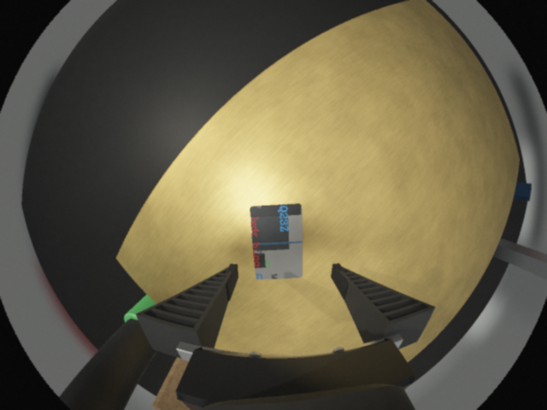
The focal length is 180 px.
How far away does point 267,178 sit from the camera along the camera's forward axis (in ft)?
0.595

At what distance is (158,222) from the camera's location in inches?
7.39

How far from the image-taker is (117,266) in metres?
1.099

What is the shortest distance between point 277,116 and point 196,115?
3.415 feet

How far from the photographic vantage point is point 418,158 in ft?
0.577

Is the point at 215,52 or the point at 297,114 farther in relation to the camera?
the point at 215,52

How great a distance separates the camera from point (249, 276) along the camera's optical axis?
0.194 meters

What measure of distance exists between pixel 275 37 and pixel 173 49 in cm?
81.0

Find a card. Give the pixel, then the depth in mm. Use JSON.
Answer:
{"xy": [277, 241], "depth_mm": 188}

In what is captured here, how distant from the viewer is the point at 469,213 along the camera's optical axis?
18.4cm

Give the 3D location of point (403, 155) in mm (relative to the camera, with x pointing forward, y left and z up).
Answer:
(176, -162, 61)

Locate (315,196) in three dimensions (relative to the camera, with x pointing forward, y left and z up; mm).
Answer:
(183, -44, 9)

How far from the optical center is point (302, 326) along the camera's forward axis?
0.669ft

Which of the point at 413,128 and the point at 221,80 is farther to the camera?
the point at 221,80

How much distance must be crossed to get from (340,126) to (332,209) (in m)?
0.092

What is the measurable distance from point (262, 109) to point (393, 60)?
8.57 inches

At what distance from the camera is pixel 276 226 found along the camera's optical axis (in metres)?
0.186

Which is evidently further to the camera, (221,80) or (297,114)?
(221,80)
